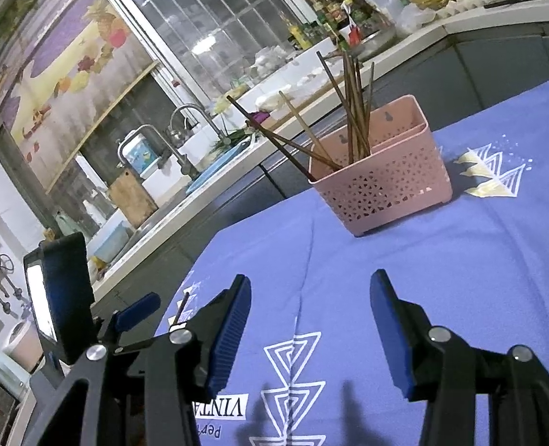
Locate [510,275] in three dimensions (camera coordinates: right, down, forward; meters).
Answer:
(0.212, 0.052, 0.201)

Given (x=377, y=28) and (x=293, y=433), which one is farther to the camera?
(x=377, y=28)

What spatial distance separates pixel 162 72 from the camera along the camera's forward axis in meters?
1.244

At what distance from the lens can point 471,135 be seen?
0.382 meters

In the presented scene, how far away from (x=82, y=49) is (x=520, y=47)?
186.1 cm

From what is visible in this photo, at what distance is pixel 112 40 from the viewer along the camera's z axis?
3.708 feet

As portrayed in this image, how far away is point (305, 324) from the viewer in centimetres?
34.5

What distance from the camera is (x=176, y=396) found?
2.27 inches

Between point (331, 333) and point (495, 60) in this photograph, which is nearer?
point (331, 333)

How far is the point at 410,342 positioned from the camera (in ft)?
0.233

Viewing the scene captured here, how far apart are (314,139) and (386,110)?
0.113 metres

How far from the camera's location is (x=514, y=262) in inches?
8.06

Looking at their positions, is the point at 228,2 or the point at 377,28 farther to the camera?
the point at 228,2

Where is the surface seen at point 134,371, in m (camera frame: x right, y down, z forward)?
(-0.042, 0.044, 0.072)

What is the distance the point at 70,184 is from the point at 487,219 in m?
1.861

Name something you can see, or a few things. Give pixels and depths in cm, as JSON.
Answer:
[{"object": "chopsticks", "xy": [351, 111], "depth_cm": 36.6}]

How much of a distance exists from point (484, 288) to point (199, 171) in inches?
47.84

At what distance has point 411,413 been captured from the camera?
0.187 meters
